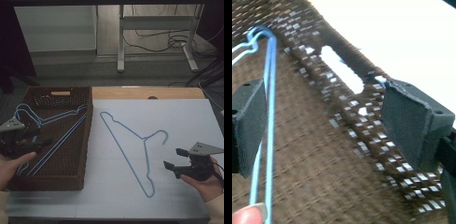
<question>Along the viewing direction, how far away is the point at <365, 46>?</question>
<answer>Depth: 41.9 cm.</answer>
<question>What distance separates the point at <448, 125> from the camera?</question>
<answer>Depth: 8.5 cm.</answer>
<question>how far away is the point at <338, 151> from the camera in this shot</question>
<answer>The depth is 26.6 cm.</answer>
